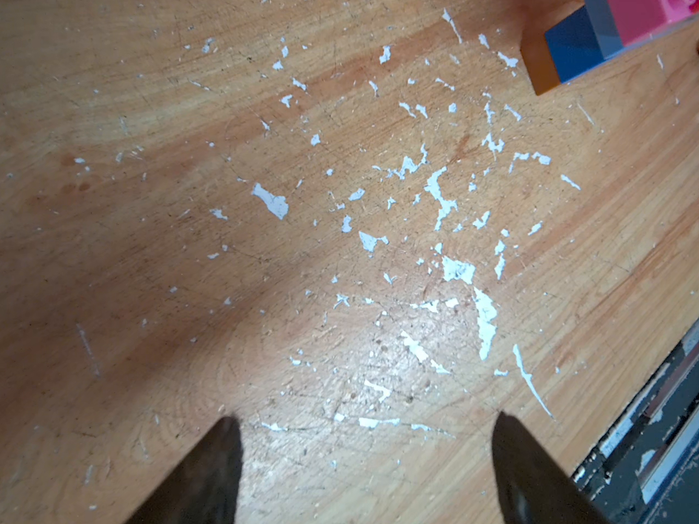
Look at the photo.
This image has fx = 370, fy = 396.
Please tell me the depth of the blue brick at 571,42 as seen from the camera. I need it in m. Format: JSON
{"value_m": 0.200}
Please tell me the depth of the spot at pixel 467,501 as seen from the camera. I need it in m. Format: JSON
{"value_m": 0.216}
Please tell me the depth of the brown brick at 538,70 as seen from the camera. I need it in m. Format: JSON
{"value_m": 0.227}
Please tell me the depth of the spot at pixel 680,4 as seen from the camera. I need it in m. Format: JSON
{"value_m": 0.137}
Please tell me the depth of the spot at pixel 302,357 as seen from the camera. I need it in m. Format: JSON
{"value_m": 0.185}
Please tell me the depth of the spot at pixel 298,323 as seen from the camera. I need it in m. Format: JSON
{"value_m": 0.184}
